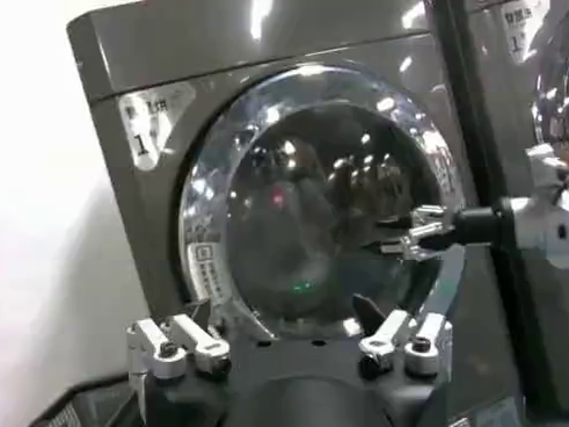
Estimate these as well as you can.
Camera-to-door located at x=314, y=208 range?
72.3 cm.
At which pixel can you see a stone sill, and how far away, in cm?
Can't see any stone sill.
Estimate the distance from the camera to the spot at pixel x=34, y=376.
138.6 cm.
Estimate the camera's range to the spot at pixel x=87, y=364.
144.9 cm.
